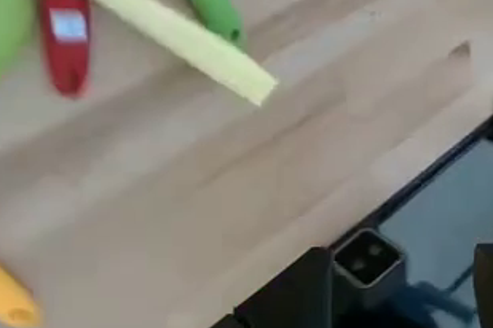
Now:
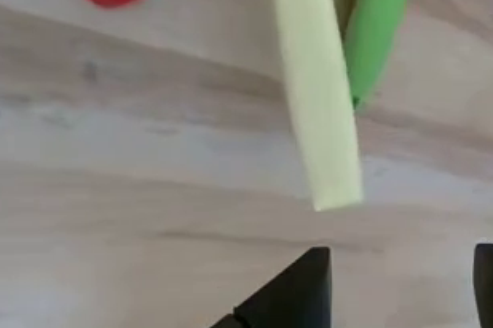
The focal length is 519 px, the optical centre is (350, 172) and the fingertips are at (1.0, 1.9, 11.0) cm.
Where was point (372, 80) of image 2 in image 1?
[231, 15]
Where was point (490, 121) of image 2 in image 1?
out of view
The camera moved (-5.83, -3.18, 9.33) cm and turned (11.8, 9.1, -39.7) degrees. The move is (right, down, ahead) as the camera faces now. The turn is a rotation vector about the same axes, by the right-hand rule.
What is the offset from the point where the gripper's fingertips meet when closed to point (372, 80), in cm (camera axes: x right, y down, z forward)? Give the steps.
In image 1: (231, 15)
Lens distortion: small
Without the rotation = (231, 15) rotated by (-11.8, -9.1, 39.7) degrees = (248, 50)
Parallax in x = 248 − 372 = -124 px
Pixels from centre = 248 − 350 = -102 px
Depth = (focal length × move right − pixels from centre × move ahead) ÷ parallax = (519 × (-5.83) − (-102) × 9.33) ÷ (-124) = (-3025.77 − (-951.66)) ÷ (-124) = -2074.11 ÷ (-124) = 16.7 cm
Right of the camera = (x − centre x) × depth ÷ focal length = (372 − 350) × 16.7 ÷ 519 = 0.7 cm
Down from the camera = (y − centre y) × depth ÷ focal length = (80 − 172) × 16.7 ÷ 519 = -3.0 cm
From the fingertips = (right, down, depth) − fingertips = (0.7, -3.0, 16.7) − (1.0, 1.9, 11.0) = (-0.3, -4.9, 5.7) cm
Between the fingers? no
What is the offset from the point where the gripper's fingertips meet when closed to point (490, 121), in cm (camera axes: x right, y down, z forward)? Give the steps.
In image 1: out of view, so can't triangulate
Estimated depth ≈ 23.1 cm
Right of the camera = (x − centre x) × depth ÷ focal length = (490 − 350) × 23.1 ÷ 519 = 6.2 cm
Down from the camera = (y − centre y) × depth ÷ focal length = (121 − 172) × 23.1 ÷ 519 = -2.3 cm
From the fingertips = (right, down, depth) − fingertips = (6.2, -2.3, 23.1) − (1.0, 1.9, 11.0) = (5.2, -4.2, 12.1) cm
Between the fingers? no
